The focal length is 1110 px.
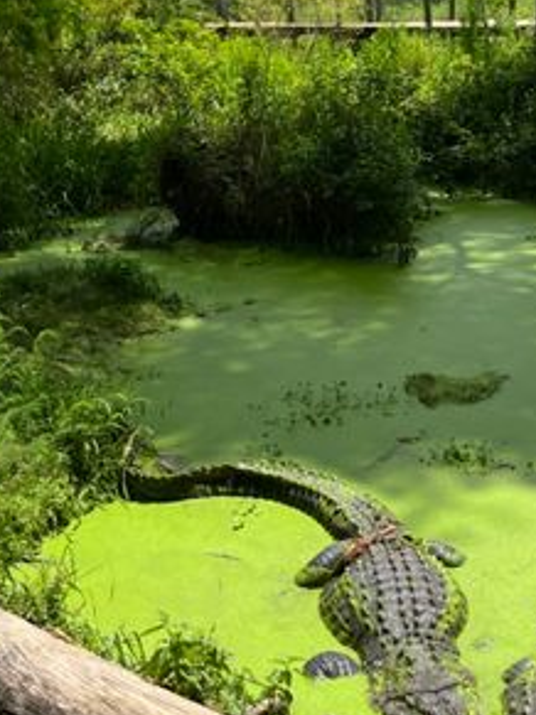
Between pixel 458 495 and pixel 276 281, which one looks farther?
pixel 276 281

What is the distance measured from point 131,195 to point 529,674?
222 inches

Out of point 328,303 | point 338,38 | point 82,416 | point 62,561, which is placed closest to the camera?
point 62,561

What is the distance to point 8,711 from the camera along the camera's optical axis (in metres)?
2.37

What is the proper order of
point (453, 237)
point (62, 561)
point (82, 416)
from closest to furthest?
point (62, 561), point (82, 416), point (453, 237)

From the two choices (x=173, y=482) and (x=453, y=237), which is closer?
(x=173, y=482)

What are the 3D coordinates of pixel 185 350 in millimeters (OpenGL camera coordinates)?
(-352, 39, -4902)

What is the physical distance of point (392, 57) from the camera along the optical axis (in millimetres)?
8749

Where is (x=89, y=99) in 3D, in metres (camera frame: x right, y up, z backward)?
(-1.50, 2.19, -9.38)

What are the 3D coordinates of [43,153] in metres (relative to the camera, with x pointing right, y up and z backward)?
(-1.51, 1.38, -7.54)

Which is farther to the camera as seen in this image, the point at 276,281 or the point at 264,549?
the point at 276,281

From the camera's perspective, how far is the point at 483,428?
3900mm

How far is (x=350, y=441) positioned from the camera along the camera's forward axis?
3.94 m

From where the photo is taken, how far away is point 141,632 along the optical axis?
9.62 ft

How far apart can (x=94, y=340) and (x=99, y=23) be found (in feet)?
15.2

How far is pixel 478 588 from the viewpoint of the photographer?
2997 millimetres

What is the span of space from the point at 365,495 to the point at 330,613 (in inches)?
23.4

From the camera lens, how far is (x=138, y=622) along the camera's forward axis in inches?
119

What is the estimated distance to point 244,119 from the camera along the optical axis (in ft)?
21.6

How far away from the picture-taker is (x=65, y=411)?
386 cm

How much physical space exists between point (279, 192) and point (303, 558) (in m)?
3.47

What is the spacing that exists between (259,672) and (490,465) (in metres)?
1.21

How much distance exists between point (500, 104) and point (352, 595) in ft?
18.8
